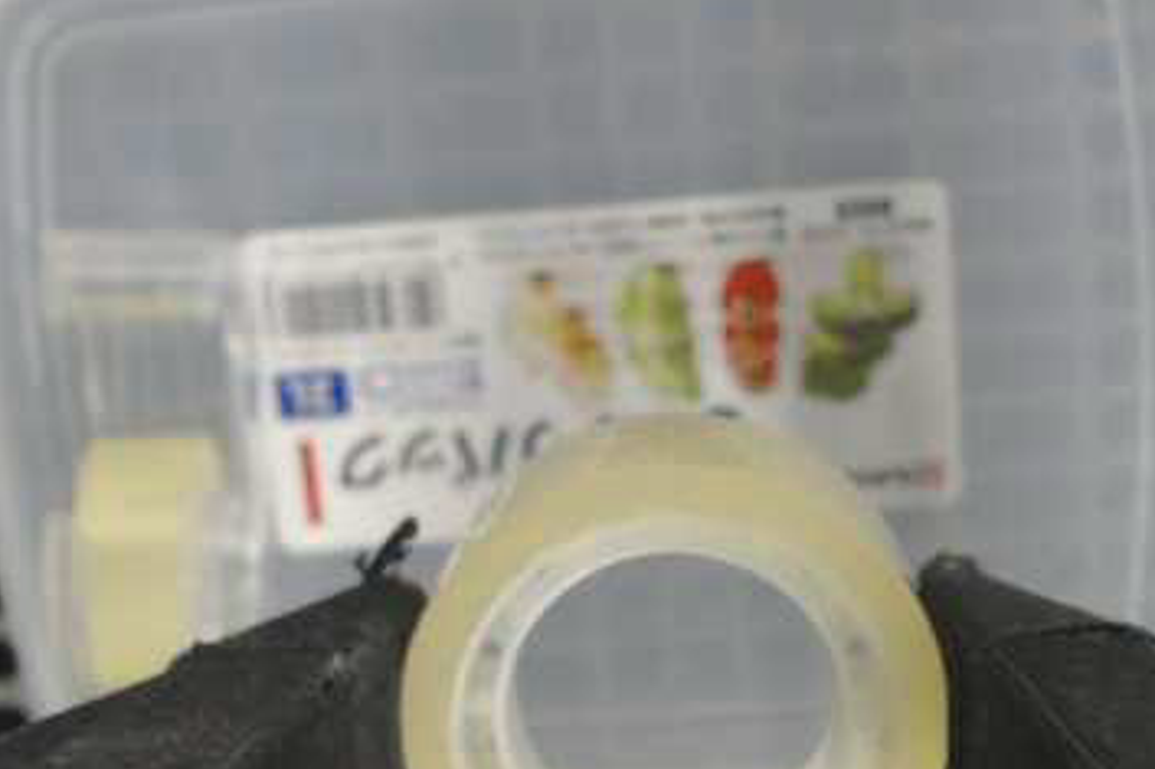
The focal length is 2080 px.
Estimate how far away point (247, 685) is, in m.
0.131
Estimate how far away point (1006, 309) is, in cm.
33.8
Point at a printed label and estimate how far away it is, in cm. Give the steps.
Pixel: (420, 348)
Edge pixels: (260, 393), (955, 341)
Apparent span = √((955 - 260)² + (393 - 341)²) = 697 px
Physical span ≈ 11.4 cm
Depth = focal length · physical span / apparent span = 2080 · 11.4 / 697 = 34.0 cm
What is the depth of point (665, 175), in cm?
33.3
